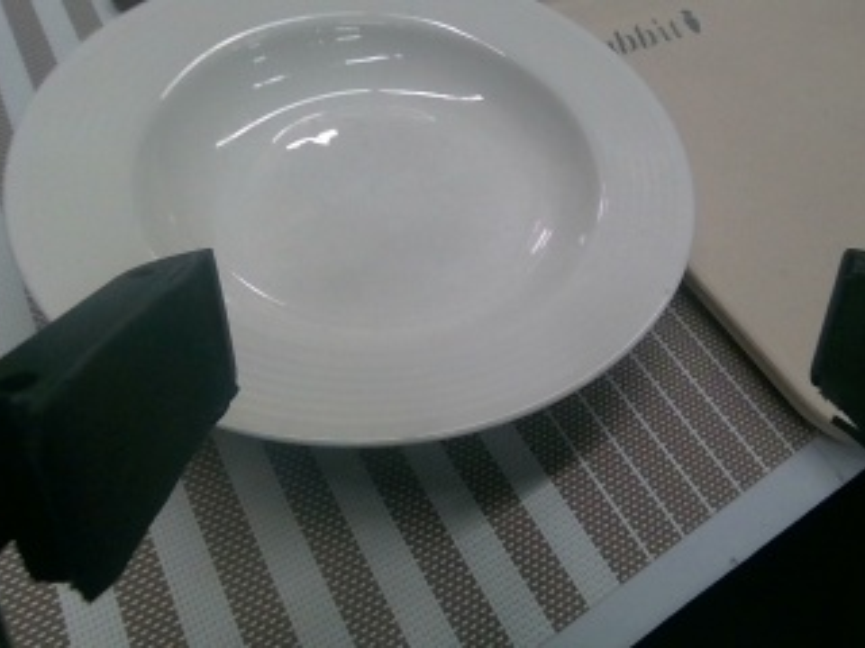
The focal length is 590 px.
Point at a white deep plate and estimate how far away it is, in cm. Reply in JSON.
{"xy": [412, 155], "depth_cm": 22.5}
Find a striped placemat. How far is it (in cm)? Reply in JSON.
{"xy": [460, 541], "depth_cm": 15.8}
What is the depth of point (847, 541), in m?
0.175
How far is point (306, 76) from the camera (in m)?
0.231
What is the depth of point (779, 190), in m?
0.248
